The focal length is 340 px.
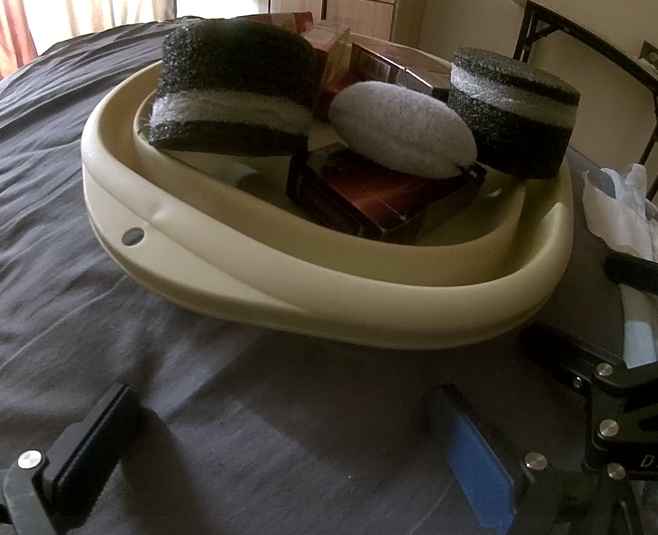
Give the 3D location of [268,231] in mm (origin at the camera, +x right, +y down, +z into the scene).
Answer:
(-17, -10, 95)

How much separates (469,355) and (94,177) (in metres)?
0.16

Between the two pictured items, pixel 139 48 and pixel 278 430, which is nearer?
pixel 278 430

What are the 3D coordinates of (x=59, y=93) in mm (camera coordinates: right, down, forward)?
(-266, -193, 232)

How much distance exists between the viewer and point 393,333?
0.247ft

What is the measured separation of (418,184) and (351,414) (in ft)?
0.28

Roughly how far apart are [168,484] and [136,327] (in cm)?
6.2

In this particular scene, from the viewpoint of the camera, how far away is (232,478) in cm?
8.9

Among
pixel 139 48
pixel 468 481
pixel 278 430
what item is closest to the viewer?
pixel 468 481

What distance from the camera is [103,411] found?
0.08 metres

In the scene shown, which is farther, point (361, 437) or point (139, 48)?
point (139, 48)

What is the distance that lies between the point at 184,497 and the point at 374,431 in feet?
0.22

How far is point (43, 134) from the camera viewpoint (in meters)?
0.19

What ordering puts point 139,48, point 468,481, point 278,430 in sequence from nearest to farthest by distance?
point 468,481 < point 278,430 < point 139,48

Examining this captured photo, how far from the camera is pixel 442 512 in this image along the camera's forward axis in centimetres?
8.9

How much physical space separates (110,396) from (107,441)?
16mm

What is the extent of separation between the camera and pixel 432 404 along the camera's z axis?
0.11 meters

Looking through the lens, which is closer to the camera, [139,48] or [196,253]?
[196,253]

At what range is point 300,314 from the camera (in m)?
0.07

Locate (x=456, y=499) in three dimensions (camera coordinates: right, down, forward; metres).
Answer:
(0.048, 0.079, 0.092)

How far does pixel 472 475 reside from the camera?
7.5cm

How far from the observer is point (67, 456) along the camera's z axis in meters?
0.05
